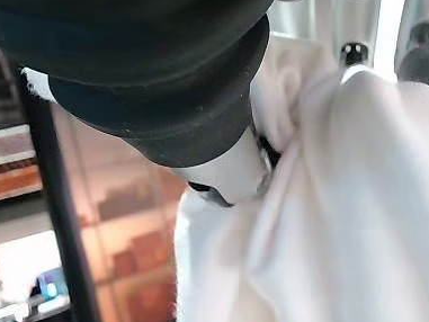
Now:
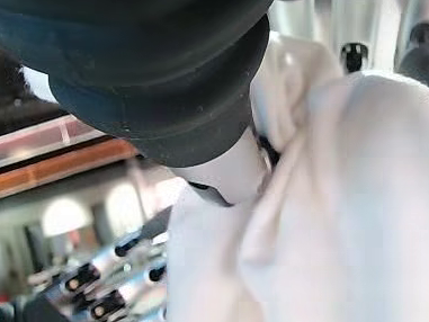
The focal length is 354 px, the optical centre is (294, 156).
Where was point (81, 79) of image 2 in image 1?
on the gripper
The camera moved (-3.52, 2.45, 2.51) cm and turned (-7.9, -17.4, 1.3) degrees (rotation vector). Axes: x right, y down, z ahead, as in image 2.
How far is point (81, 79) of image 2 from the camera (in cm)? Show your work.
Same point in image 1: it moves with the camera, so can't triangulate
Estimated depth ≈ 5.2 cm
